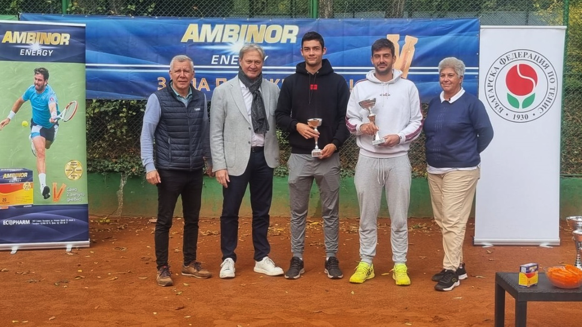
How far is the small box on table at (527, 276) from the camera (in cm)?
370.9
